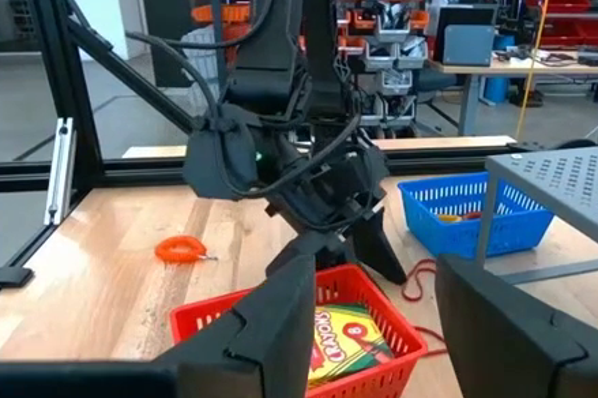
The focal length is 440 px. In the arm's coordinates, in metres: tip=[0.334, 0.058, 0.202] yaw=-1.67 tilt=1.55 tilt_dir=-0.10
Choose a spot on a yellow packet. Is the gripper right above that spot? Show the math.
Yellow packet: at (343, 337)
Where the gripper would land: below the picture
Error right in the picture ≈ -0.008 m
Error up in the picture ≈ 0.158 m
Picture right, in the arm's axes = (cos(yaw), sin(yaw)) = (cos(-1.67), sin(-1.67)) = (-0.099, -0.995)
Picture up, in the arm's axes = (-sin(yaw), cos(yaw)) = (0.995, -0.099)
Move = error right * picture right + error up * picture up = -0.008 * (-0.099, -0.995) + 0.158 * (0.995, -0.099) = (0.158, -0.008) m
Goal = tip + move = (0.334, 0.058) + (0.158, -0.008) = (0.492, 0.050) m
Distance to move = sqrt(0.158^2 + (-0.008)^2) = 0.158 m
Lined up (within 0.02 m)? 0.158 >= 0.02, so no
